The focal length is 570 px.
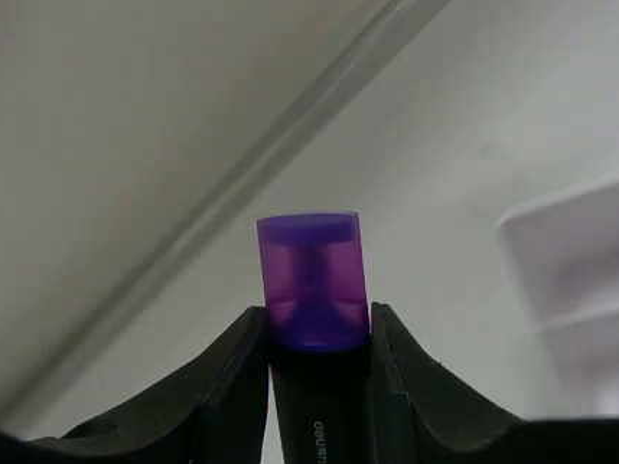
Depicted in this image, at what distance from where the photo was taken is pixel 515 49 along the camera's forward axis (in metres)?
0.392

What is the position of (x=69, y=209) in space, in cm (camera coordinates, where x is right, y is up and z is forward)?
(-20.4, 1.9, 49.7)

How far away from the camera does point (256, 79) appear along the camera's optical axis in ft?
1.570

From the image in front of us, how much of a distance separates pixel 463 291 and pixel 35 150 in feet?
1.068

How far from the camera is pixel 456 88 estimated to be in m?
0.413

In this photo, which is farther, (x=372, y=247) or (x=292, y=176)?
(x=292, y=176)

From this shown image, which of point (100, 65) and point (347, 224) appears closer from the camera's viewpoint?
point (347, 224)

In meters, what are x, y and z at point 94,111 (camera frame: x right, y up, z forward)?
(-0.157, 0.088, 0.427)

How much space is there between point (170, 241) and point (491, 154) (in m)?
0.321

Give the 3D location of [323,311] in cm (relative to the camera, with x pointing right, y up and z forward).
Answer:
(0.3, -1.8, 12.7)

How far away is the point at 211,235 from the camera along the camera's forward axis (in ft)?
1.731

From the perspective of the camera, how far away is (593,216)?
0.343 metres

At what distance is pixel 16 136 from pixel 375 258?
0.270 m

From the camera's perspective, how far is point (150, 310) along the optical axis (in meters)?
0.556

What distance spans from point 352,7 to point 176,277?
11.30 inches

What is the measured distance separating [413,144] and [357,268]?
31.0cm

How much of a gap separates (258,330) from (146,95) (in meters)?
0.356

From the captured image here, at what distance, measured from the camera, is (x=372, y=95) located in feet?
1.488

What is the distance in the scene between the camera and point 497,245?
1.229 feet

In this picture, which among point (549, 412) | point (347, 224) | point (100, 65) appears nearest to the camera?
point (347, 224)

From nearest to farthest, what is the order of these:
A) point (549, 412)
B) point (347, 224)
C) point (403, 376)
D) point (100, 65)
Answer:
point (403, 376)
point (347, 224)
point (549, 412)
point (100, 65)

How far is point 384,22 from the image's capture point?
46.2 cm

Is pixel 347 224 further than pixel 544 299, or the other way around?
pixel 544 299
